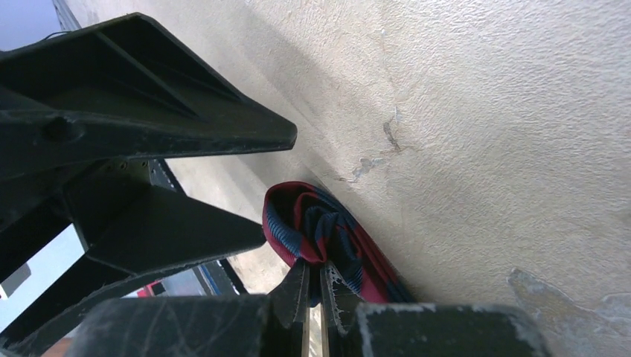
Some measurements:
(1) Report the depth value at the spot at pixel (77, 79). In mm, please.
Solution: Approx. 111 mm
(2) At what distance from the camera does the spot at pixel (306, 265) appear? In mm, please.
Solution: Approx. 130 mm
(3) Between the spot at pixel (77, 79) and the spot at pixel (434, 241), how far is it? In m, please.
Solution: Approx. 0.141 m
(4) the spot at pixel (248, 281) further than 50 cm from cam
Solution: No
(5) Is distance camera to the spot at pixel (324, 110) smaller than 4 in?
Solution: No
